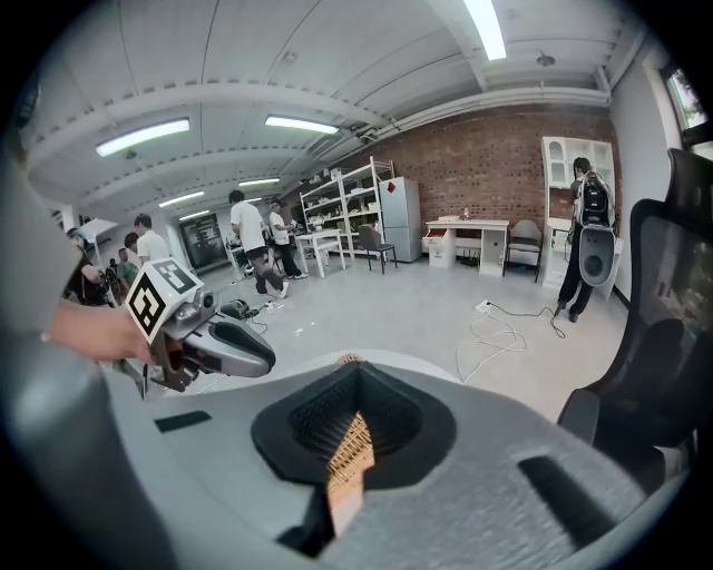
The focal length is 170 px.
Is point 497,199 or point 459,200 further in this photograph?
point 459,200

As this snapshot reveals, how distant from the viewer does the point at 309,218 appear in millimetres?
4988

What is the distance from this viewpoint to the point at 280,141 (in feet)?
9.18

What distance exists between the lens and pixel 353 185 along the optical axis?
12.645ft

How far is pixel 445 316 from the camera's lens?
1478mm

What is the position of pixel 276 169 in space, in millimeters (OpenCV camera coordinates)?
(-2543, -3469, 4361)

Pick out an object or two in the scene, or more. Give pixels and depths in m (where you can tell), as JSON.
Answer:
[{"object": "grey fridge", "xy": [400, 217], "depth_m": 2.762}, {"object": "brick wall", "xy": [491, 139]}]

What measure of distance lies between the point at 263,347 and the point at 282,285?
2565 mm

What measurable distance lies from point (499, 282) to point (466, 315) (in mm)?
984

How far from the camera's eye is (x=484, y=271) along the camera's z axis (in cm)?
215.1

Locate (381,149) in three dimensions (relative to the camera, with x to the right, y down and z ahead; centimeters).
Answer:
(48.8, -277.5, 299.5)

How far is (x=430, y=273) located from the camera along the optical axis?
248.2cm

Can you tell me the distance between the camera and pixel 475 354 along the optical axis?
3.295 ft

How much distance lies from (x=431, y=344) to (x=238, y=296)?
3.28m

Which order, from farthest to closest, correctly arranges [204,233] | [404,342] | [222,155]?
[204,233] > [222,155] > [404,342]

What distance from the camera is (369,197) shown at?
3606 mm

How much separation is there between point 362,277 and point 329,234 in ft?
3.40

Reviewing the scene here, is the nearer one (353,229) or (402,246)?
(402,246)
